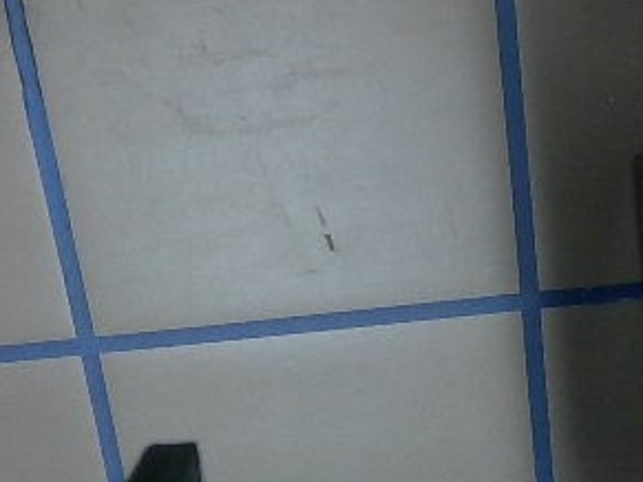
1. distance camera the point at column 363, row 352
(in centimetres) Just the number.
54.3
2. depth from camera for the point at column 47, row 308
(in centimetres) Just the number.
55.4
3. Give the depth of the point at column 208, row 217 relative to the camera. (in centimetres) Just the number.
53.2
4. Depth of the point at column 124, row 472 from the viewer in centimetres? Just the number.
57.4
